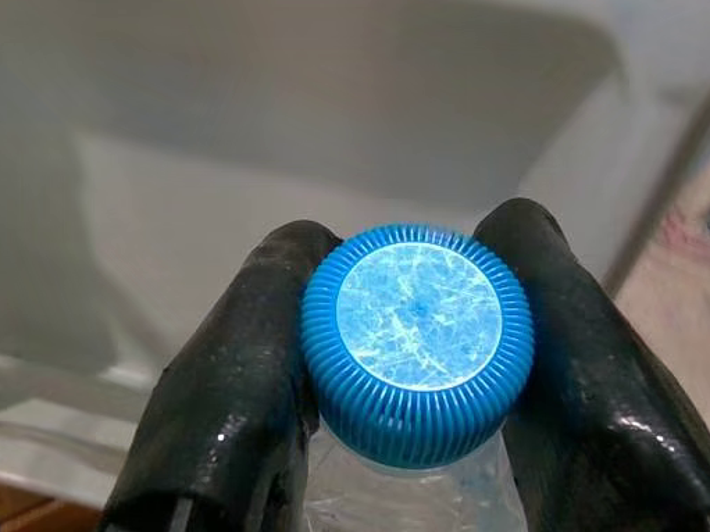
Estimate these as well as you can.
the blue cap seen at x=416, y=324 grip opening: 2.8 cm
